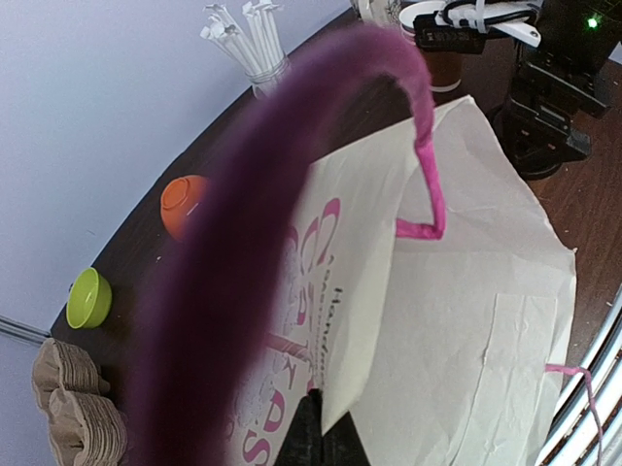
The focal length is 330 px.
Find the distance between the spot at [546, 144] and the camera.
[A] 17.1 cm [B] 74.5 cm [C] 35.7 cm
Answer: A
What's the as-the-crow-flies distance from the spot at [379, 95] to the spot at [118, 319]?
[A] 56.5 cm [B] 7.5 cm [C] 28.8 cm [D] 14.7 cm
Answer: A
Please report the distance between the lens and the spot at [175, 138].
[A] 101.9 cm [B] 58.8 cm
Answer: B
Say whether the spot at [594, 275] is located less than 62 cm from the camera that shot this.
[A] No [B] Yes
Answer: B
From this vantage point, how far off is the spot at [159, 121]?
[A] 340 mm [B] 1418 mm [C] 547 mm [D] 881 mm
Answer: C
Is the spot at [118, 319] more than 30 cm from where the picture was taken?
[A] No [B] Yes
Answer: B
